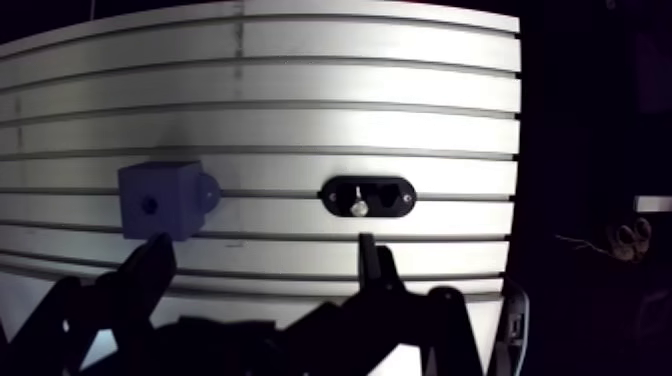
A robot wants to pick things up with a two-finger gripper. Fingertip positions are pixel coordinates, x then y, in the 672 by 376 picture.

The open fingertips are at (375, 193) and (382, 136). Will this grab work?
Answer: No

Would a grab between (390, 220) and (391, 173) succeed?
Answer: Yes

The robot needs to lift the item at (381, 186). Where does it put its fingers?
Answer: [[384, 224], [392, 169]]

